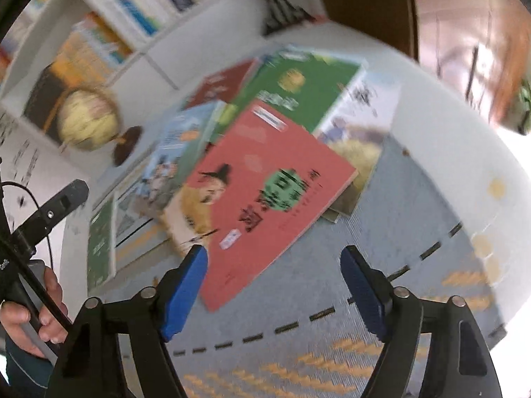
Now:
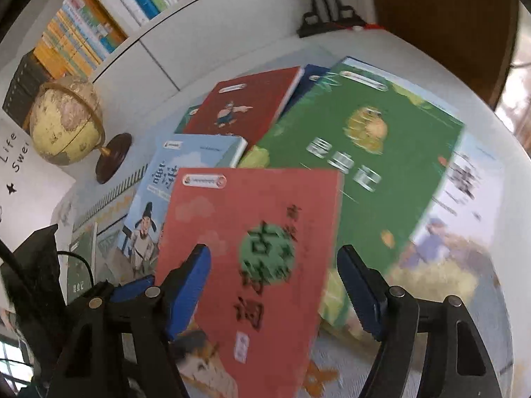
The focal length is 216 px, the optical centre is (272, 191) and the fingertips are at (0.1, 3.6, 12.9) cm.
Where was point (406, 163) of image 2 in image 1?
[315, 92]
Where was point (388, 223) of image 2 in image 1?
[302, 121]
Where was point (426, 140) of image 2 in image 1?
[330, 78]
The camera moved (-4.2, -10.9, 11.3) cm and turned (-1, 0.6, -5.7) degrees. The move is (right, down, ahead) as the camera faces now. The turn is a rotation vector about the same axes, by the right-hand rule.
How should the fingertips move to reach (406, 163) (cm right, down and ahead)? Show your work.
Match in image 1: (315, 92)
Lens distortion: too large to triangulate
Depth by eye ≈ 15.0 cm
Right of the camera ≈ 10.9 cm
Down from the camera ≈ -2.3 cm
Offset = (right, down, depth) - fingertips = (10.9, -2.3, 15.0) - (0.1, 3.6, 12.9) = (10.8, -5.9, 2.1) cm
Between the fingers? no
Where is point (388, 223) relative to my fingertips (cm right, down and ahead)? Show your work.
Match in image 1: (302, 121)
Lens distortion: too large to triangulate
Depth by eye ≈ 13.6 cm
Right of the camera ≈ 8.3 cm
Down from the camera ≈ 2.2 cm
Offset = (right, down, depth) - fingertips = (8.3, 2.2, 13.6) - (0.1, 3.6, 12.9) = (8.2, -1.4, 0.7) cm
Between the fingers? no
